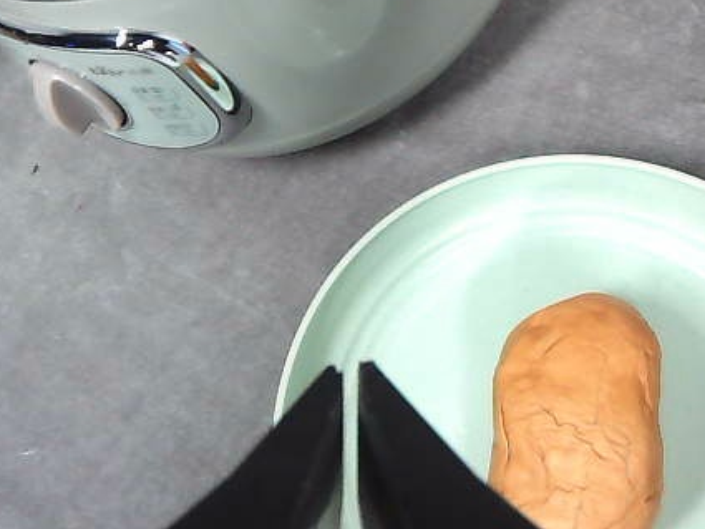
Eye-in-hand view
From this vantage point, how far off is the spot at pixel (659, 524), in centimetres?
25.3 centimetres.
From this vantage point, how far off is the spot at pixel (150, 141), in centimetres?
30.1 centimetres.
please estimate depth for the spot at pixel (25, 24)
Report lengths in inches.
10.1 inches.
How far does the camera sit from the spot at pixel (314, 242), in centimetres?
33.1 centimetres.
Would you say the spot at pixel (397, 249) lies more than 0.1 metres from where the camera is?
Yes.
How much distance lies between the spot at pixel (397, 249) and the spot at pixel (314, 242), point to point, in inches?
1.9 inches.
